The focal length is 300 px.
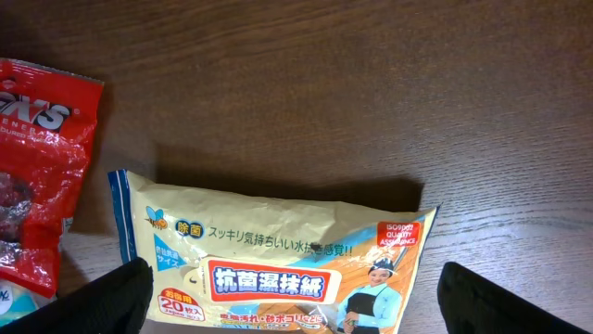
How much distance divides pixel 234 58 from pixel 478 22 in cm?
16.0

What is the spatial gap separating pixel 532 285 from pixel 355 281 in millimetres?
155

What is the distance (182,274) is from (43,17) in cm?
20.0

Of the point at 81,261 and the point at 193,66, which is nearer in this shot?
the point at 193,66

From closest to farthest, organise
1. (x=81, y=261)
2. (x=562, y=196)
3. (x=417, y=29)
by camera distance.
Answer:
(x=417, y=29)
(x=562, y=196)
(x=81, y=261)

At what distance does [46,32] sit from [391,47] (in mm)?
235

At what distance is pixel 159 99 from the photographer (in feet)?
0.702

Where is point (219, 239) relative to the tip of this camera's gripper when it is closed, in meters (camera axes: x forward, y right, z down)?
(0.105, -0.050, 0.014)

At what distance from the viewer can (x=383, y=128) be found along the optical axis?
0.695 feet

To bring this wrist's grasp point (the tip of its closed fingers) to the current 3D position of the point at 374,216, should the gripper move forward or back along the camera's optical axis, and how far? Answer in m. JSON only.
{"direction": "forward", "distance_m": 0.105}

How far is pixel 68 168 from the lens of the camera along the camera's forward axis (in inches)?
8.47

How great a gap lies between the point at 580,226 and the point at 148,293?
0.293 metres

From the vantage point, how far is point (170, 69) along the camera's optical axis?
208 millimetres

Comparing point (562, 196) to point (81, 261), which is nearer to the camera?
point (562, 196)

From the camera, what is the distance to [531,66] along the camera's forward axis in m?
0.196

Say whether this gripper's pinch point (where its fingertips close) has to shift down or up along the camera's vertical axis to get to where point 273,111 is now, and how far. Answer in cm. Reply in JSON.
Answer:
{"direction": "up", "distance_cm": 7.3}

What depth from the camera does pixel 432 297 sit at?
24.8cm

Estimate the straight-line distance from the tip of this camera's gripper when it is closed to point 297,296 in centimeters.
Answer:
13.5

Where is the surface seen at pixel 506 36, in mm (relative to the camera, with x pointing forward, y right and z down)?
(192, 137, -83)

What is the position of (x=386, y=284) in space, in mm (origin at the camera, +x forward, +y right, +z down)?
(209, 65, 83)

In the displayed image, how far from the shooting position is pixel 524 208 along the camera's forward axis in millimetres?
223

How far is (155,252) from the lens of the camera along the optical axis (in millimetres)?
214

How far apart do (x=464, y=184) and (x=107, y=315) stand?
0.227m

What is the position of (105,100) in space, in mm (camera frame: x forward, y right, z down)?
(216, -137, -47)

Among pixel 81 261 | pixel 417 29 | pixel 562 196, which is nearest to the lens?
pixel 417 29

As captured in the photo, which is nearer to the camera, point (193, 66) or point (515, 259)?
point (193, 66)

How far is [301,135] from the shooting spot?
216 mm
